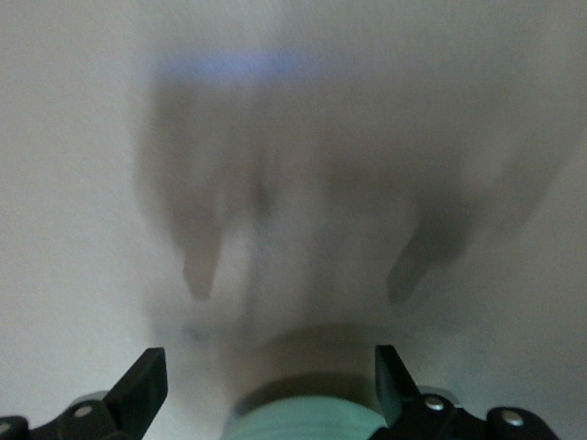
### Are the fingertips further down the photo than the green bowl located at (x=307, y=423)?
no

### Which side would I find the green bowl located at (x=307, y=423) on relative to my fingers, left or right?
right

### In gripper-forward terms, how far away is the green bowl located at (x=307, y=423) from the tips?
0.009 meters

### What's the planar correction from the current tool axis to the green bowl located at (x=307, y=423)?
right: 0.017 meters, down: 0.043 meters

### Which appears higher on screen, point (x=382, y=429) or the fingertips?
the fingertips

